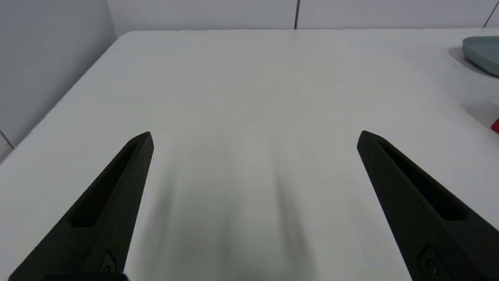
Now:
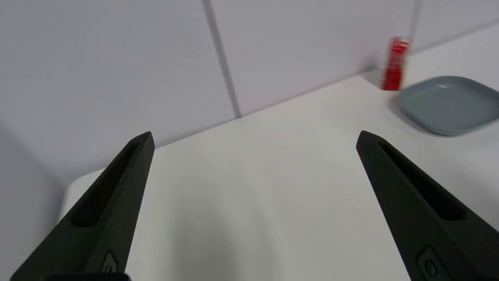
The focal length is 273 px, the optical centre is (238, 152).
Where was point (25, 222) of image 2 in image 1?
[78, 29]
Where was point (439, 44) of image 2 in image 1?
out of view
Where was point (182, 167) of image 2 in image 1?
[228, 49]
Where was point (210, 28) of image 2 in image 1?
out of view
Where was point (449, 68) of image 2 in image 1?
out of view
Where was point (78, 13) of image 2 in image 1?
out of view
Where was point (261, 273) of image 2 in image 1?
[280, 120]
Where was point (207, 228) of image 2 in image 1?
[238, 86]
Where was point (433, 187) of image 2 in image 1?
on the gripper
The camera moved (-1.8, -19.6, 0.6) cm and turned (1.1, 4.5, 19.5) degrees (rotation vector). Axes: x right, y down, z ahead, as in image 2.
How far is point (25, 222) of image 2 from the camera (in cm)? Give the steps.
In image 1: (78, 29)
Lens distortion: small
Without the rotation = (78, 29) rotated by (-1.1, -4.5, -19.5) degrees = (16, 95)
Shift in y = 95 − 222 = -127 px
Pixels from centre = 95 − 152 = -57 px
Depth = (focal length × move down − pixels from centre × move ahead) / shift = (273 × (-19.6) − (-57) × 0.6) / (-127) = (-5350.8 − (-34.2)) / (-127) = -5316.6 / (-127) = 41.9 cm
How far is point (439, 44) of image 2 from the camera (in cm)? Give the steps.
In image 1: out of view, so can't triangulate
Estimated depth ≈ 60.7 cm
